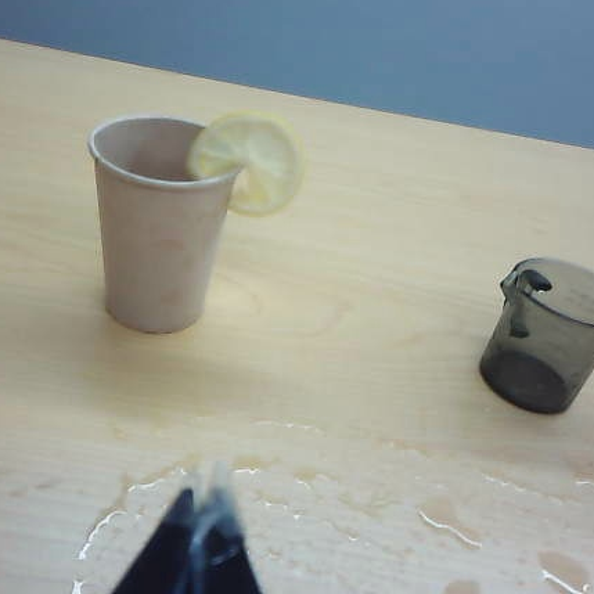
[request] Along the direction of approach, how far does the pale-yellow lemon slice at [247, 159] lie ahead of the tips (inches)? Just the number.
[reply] 8
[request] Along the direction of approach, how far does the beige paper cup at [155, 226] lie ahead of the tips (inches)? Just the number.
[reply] 8
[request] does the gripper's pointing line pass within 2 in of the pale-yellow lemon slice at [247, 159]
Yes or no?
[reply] Yes.
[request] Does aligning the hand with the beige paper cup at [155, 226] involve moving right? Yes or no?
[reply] No.
